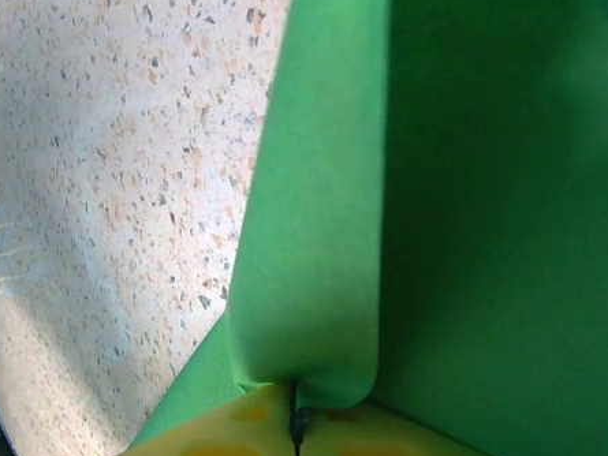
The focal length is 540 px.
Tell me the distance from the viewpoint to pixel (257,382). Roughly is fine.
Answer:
approx. 95 mm
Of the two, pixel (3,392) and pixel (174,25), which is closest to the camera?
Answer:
pixel (174,25)
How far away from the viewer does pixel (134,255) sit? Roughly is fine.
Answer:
approx. 147 mm
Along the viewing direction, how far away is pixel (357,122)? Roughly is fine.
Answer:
approx. 73 mm
